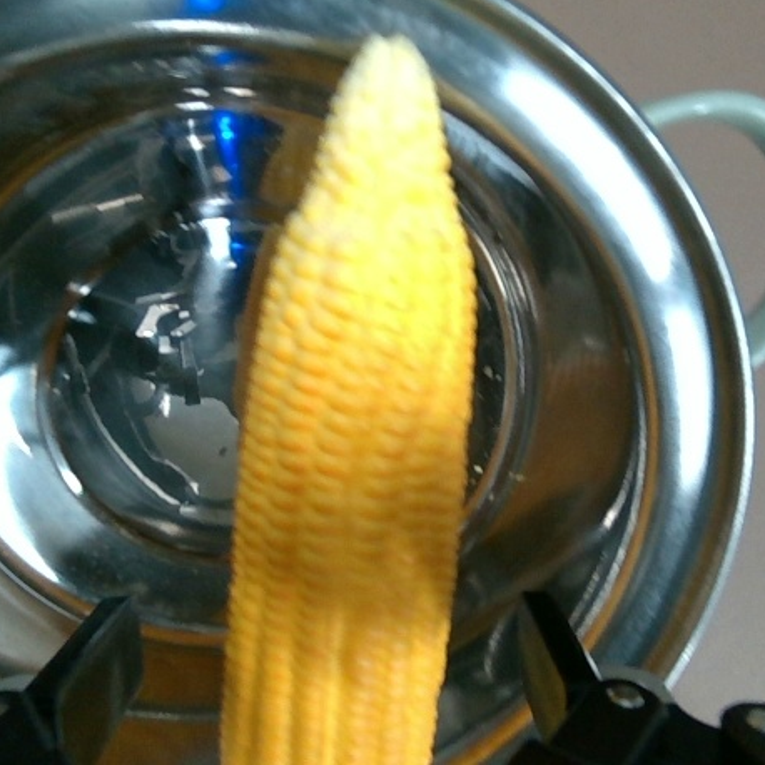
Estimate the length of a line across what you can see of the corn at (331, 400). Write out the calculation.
True size ≈ 5.2 cm
Endpoints: (245, 395), (472, 410)
Size in pixels = √((472 - 245)² + (410 - 395)²) = 227 px
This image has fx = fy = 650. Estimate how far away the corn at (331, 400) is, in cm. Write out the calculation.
Distance = focal length × true size / size in pixels = 650 × 5.2 / 227 = 14.9 cm
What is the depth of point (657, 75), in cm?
25.7
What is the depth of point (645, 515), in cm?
16.3
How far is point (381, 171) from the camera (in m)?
0.132
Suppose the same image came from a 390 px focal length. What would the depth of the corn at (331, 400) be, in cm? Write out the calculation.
Distance = focal length × true size / size in pixels = 390 × 5.2 / 227 = 8.9 cm
